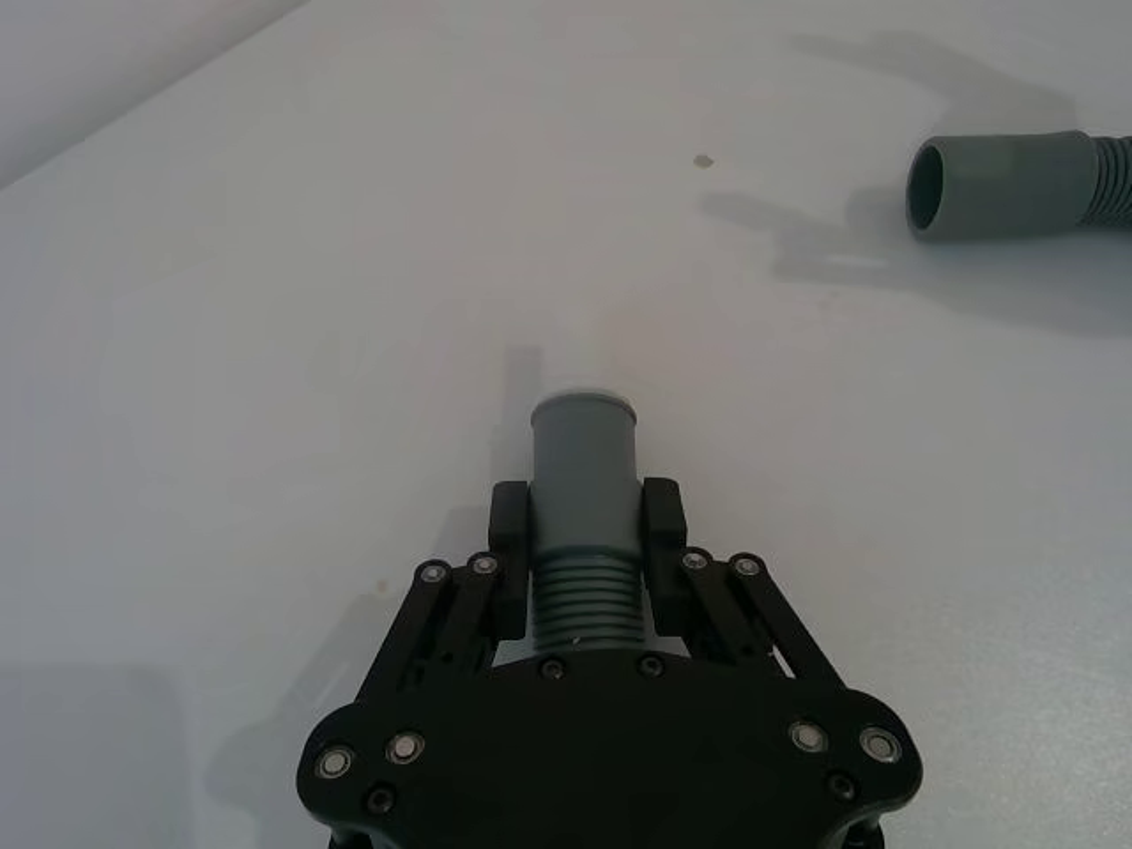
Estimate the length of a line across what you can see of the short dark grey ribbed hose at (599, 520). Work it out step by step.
Actual span ≈ 2.3 cm
Endpoints: (532, 523), (638, 519)
Span in pixels = sqrt((638 - 532)^2 + (523 - 519)^2) = 106 px
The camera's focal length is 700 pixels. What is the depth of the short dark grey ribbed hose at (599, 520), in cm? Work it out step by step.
Distance = focal length * actual span / span in pixels = 700 * 2.3 / 106 = 15.2 cm
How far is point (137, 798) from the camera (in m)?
0.134
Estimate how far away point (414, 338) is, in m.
0.178
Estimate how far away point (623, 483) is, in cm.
15.2
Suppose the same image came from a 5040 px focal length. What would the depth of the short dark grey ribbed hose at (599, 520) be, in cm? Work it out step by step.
Distance = focal length * actual span / span in pixels = 5040 * 2.3 / 106 = 109.4 cm
